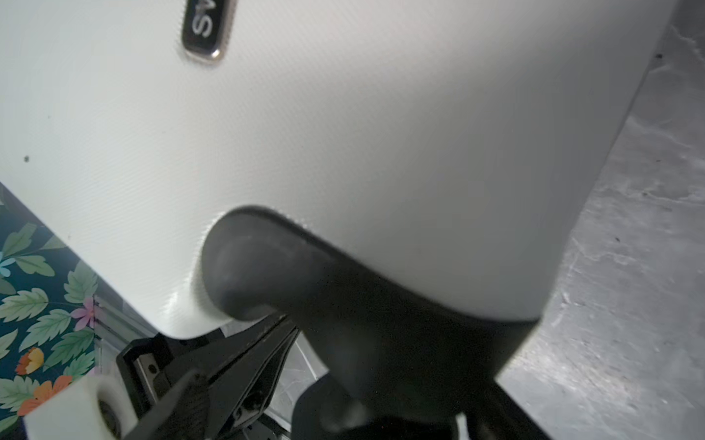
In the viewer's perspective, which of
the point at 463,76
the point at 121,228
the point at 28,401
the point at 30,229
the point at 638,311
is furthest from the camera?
the point at 28,401

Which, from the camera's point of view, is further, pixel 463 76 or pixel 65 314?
pixel 65 314

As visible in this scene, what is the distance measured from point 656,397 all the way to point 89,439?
32.1 centimetres

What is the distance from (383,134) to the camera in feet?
0.210

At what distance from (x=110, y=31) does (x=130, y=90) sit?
0.019m

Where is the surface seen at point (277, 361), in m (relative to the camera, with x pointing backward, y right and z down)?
(-0.211, -0.048, 0.084)

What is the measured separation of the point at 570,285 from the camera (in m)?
0.248

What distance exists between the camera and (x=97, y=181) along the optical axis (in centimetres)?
9.7

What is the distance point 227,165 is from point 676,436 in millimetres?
322

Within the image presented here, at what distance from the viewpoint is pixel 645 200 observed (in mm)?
222

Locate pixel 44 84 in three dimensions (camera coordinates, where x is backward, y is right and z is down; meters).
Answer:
(-0.104, -0.106, -0.044)

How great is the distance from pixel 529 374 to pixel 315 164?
27.5 centimetres

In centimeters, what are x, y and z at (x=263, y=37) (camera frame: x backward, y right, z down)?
(-7.2, -2.0, -3.9)

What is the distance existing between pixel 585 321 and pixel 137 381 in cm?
29.5

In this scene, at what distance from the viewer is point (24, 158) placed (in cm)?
11.3

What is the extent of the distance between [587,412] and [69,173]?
0.336 m

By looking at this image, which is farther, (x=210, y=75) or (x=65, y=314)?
(x=65, y=314)

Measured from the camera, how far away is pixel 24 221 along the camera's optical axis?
0.456 metres

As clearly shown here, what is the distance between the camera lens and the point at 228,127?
77 millimetres

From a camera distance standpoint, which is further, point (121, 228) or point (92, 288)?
point (92, 288)

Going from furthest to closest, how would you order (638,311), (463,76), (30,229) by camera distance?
(30,229)
(638,311)
(463,76)

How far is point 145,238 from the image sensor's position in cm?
9.1

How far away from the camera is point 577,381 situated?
256mm
